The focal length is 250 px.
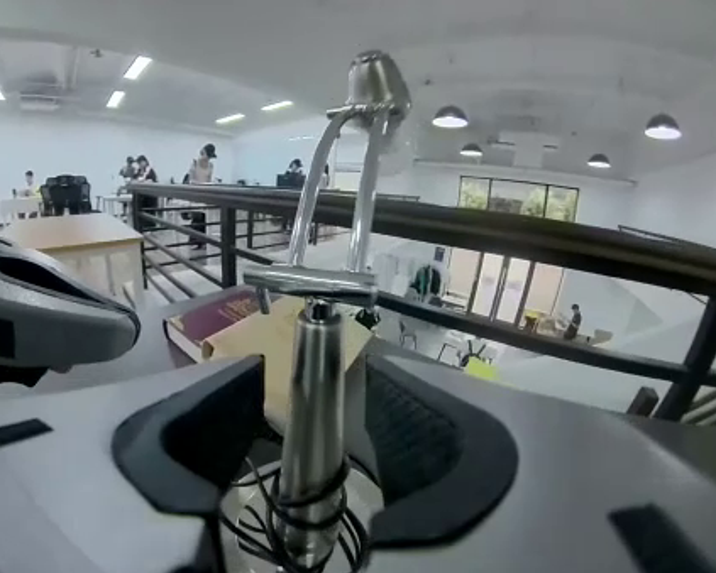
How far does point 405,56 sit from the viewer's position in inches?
128.41

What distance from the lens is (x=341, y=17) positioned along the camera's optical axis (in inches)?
93.34

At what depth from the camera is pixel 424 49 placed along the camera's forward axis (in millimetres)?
3015

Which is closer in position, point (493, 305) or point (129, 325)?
point (129, 325)

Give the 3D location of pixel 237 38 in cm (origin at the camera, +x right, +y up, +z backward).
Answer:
(-113.5, 249.0, -160.9)

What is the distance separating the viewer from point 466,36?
256.0 centimetres

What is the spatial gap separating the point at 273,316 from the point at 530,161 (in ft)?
23.282

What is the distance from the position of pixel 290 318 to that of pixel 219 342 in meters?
0.124

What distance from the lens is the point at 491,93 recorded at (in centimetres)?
398.9

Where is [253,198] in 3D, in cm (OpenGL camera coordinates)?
(-34.7, 28.8, -76.0)

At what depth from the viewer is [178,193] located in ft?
3.400

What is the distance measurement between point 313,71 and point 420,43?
1869mm

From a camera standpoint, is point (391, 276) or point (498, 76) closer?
point (498, 76)

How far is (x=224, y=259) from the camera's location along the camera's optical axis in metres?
0.938

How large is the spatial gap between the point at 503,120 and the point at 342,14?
4.587 metres

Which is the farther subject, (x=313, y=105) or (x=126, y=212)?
(x=126, y=212)

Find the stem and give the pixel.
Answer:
[310, 379]

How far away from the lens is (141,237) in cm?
100.3
